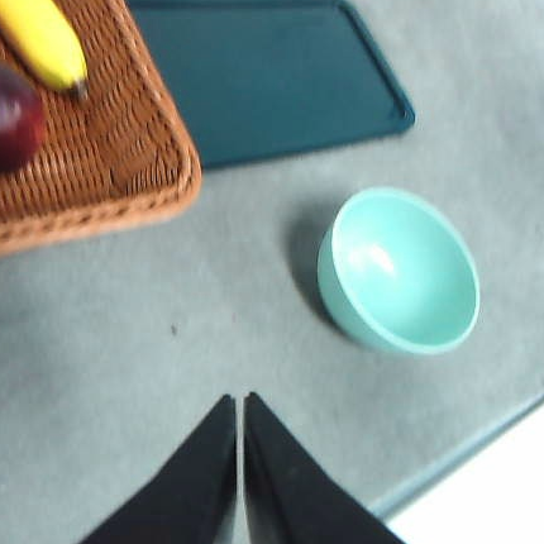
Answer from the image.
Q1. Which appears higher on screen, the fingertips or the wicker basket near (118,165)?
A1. The wicker basket near (118,165).

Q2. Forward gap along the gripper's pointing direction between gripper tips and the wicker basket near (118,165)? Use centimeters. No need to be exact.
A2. 27 cm.

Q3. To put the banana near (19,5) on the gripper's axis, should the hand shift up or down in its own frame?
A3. Up.

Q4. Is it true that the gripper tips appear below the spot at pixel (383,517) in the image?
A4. No.

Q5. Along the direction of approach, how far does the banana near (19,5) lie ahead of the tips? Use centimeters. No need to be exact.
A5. 28 cm.

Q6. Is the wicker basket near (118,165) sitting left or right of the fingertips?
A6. Left.

